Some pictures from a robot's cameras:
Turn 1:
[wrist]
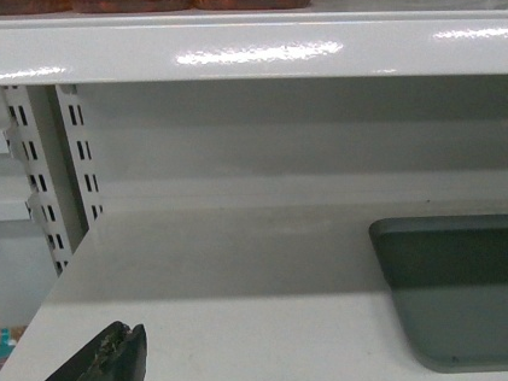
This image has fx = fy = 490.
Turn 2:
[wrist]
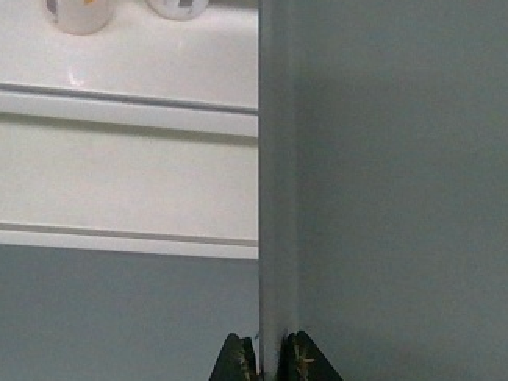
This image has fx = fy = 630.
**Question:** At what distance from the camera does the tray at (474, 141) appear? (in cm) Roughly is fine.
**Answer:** 12 cm

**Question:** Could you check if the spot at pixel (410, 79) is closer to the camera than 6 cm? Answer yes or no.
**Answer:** no

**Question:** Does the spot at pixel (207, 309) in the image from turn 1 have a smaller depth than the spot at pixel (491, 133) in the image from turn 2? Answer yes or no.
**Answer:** no

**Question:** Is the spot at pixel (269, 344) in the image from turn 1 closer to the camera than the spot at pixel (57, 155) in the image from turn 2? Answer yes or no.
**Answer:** yes

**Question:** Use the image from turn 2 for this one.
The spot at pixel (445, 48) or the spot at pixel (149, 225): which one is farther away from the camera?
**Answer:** the spot at pixel (149, 225)

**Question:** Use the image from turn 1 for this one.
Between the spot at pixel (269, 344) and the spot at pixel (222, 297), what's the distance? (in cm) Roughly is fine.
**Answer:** 9 cm

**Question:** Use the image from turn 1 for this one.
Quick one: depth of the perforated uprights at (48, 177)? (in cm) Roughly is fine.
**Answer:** 68 cm

